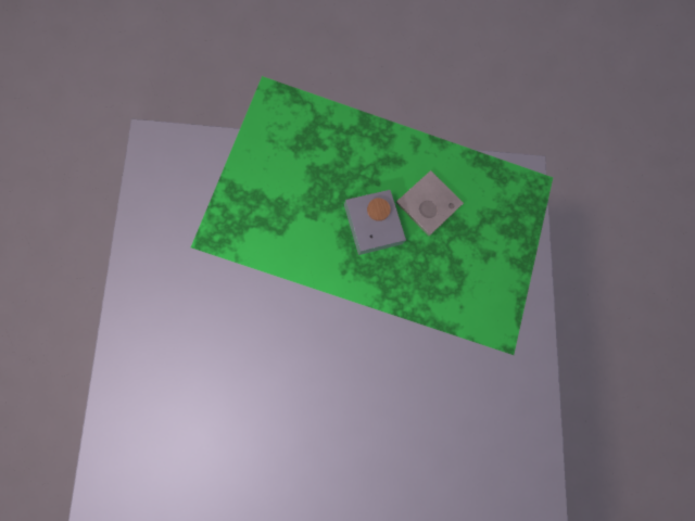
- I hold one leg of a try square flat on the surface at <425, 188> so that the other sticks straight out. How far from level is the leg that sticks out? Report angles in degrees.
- 90°
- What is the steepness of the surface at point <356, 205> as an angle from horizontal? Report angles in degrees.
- 0°
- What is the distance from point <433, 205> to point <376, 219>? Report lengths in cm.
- 13.0 centimetres
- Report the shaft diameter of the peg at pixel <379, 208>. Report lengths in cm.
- 4.2 centimetres
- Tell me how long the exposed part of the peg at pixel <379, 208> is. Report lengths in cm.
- 0.7 centimetres
